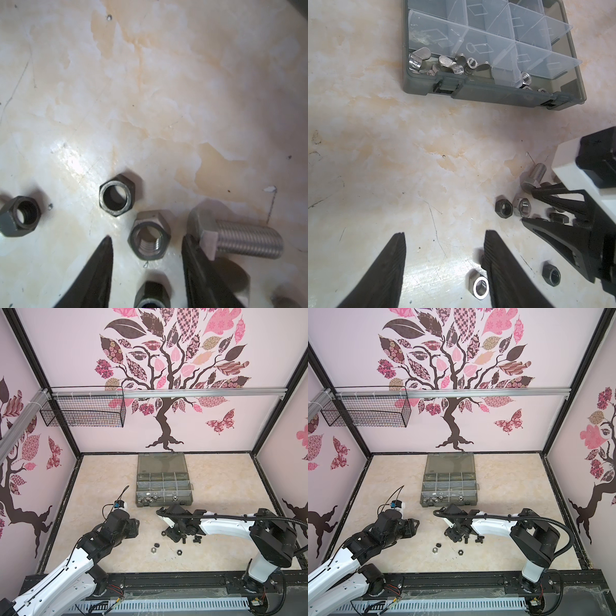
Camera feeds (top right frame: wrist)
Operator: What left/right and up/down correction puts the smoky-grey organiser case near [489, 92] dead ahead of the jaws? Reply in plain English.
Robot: Translate 6.5 cm right and 3.6 cm up.
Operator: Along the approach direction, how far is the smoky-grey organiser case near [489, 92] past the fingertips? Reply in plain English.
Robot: 17.8 cm from the fingertips.
